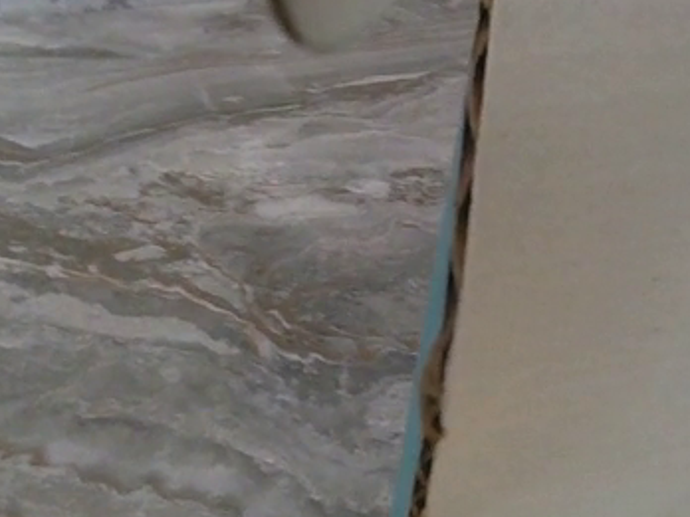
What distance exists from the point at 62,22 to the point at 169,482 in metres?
0.290

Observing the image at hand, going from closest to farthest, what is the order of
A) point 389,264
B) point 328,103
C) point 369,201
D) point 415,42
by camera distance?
point 389,264, point 369,201, point 328,103, point 415,42

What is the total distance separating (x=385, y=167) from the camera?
327mm

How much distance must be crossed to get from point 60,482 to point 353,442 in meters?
0.078

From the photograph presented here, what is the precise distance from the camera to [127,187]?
30.4 centimetres

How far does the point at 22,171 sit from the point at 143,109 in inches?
2.49

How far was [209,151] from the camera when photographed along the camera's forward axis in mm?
327

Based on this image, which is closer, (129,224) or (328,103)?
(129,224)

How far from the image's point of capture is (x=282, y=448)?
0.699 ft

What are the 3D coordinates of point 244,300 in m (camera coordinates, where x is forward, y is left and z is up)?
(0.259, 0.033, -0.014)

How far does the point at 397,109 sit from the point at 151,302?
16.3 cm

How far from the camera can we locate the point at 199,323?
249 mm

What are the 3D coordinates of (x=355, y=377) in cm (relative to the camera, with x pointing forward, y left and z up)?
(23.5, -0.3, -3.6)

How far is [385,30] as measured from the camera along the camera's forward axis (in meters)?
0.432

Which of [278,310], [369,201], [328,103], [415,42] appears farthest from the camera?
[415,42]

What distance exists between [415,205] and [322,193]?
37mm

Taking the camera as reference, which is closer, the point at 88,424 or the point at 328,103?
the point at 88,424

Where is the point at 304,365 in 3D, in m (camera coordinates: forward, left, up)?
(0.238, 0.012, -0.033)

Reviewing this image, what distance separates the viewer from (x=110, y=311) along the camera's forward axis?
0.822 feet

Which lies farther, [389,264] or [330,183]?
[330,183]

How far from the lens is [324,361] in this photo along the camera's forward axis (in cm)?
24.0

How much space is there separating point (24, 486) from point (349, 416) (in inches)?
3.47

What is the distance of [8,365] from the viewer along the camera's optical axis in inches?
9.09
